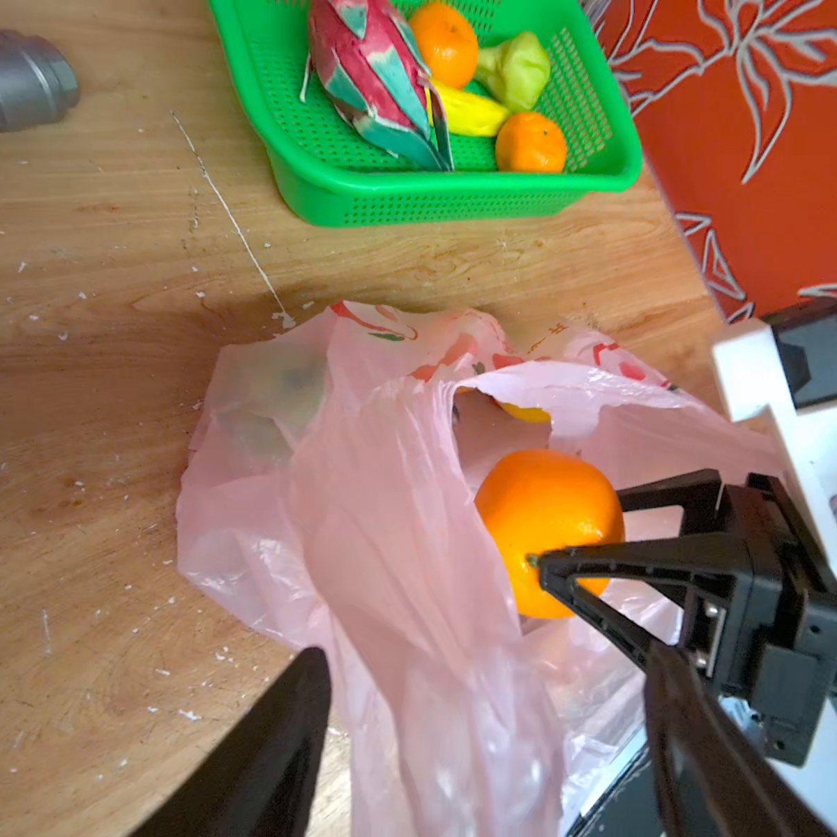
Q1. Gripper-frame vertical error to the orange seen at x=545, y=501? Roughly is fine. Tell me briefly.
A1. It's 0.05 metres down.

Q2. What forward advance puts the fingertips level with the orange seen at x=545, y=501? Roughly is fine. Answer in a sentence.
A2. Along the gripper's pointing direction, the orange seen at x=545, y=501 lies ahead of the fingertips by 0.12 metres.

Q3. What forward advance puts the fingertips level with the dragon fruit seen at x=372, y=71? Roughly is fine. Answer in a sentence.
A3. Along the gripper's pointing direction, the dragon fruit seen at x=372, y=71 lies ahead of the fingertips by 0.38 metres.

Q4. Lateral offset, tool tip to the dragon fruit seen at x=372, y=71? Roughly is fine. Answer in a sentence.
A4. Relative to the jaws, the side-to-side position of the dragon fruit seen at x=372, y=71 is 0.09 metres to the left.

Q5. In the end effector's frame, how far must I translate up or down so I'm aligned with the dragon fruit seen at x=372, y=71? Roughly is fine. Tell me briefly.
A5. It's 0.14 metres up.

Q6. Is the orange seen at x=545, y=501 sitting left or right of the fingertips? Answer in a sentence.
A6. Compared with the jaws, the orange seen at x=545, y=501 is off to the right.

